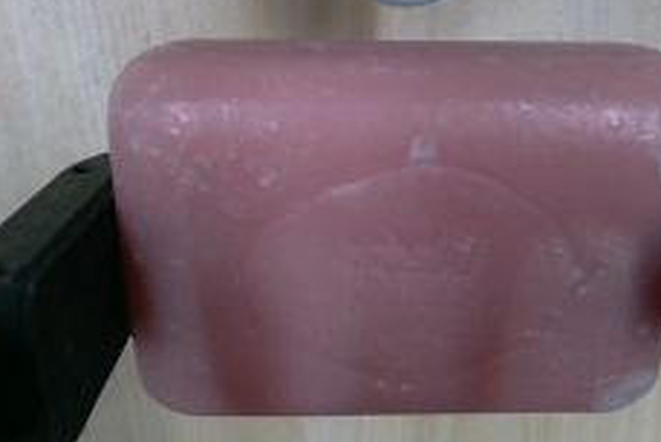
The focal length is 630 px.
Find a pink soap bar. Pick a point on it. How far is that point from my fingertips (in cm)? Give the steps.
Where the fingertips would meet: at (392, 180), depth ≈ 11.2 cm
Pink soap bar: at (408, 209), depth ≈ 7.1 cm
Ahead = object depth - fingertip depth = 7.1 - 11.2 = -4.1 cm
Right of the fingertips ≈ -0.1 cm
Down from the fingertips ≈ 0.1 cm
Total distance = √(ahead² + right² + down²) = √((-4.1)² + (-0.1)² + 0.1²) = 4.1 cm
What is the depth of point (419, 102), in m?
0.069
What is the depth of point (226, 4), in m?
0.160
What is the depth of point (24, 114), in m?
0.164
